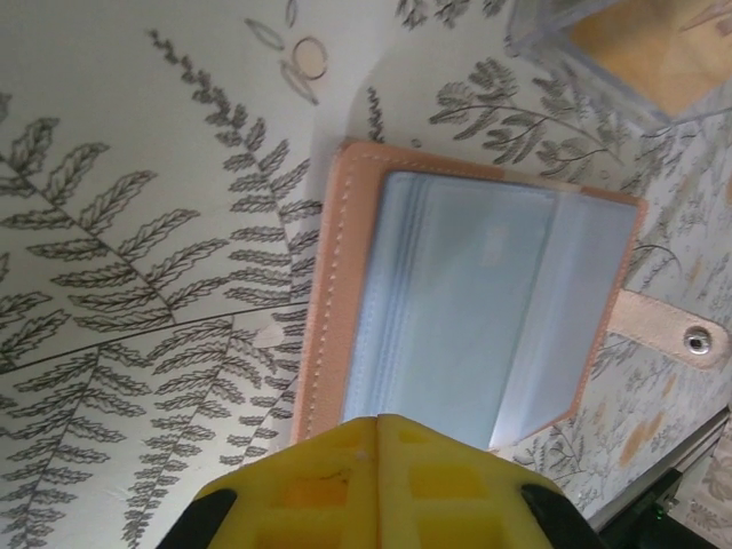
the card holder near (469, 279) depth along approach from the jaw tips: 4 cm.
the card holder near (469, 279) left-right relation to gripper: Right.
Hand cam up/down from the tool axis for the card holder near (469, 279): Up.
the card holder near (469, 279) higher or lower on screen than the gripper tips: Higher.
